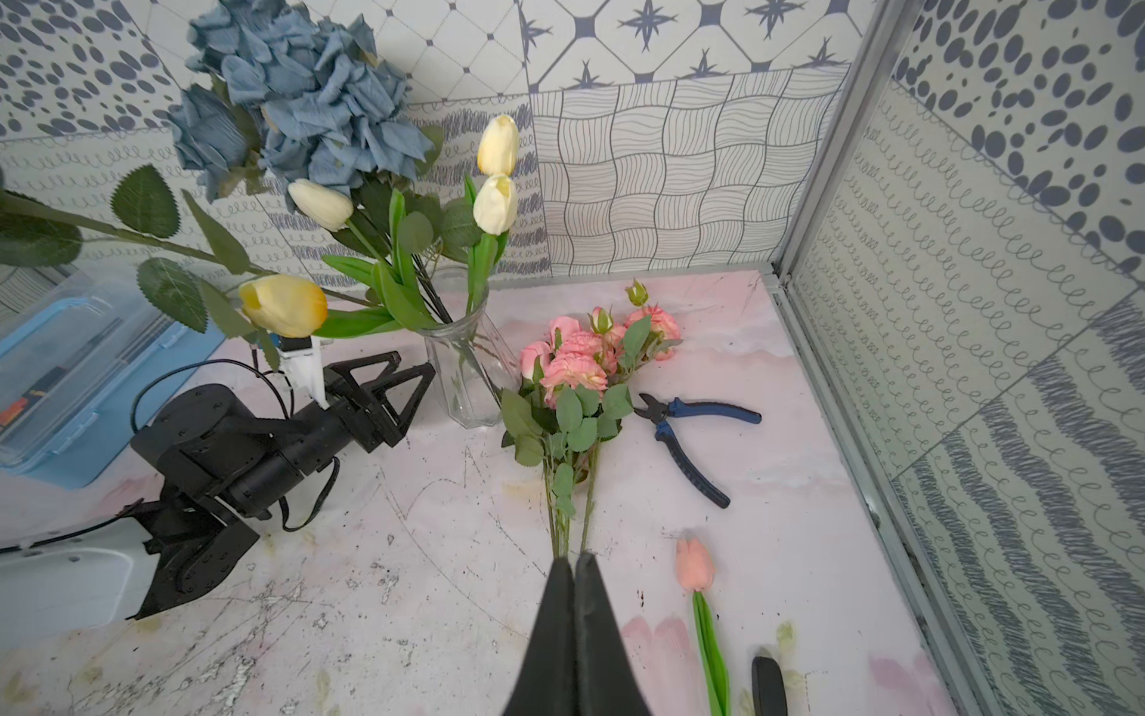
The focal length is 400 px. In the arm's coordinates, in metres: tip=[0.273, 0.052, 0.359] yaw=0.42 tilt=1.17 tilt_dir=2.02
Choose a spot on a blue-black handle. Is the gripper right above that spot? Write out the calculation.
Blue-black handle: at (681, 409)
Where the gripper would land: (590, 681)
Gap right in the image ≈ 0.120 m
Gap up in the image ≈ 0.250 m
Image right, in the arm's axes = (cos(yaw), sin(yaw)) = (cos(0.42), sin(0.42)) = (0.913, 0.408)
Image up, in the arm's axes = (-sin(yaw), cos(yaw)) = (-0.408, 0.913)
Move = gap right · image right + gap up · image up = 0.120 · (0.913, 0.408) + 0.250 · (-0.408, 0.913) = (0.008, 0.277) m
Goal = tip + move = (0.273, 0.052) + (0.008, 0.277) = (0.281, 0.329) m
Distance to move = √(0.008² + 0.277²) = 0.277 m
Lined up (within 0.02 m)? 0.277 ≥ 0.02, so no
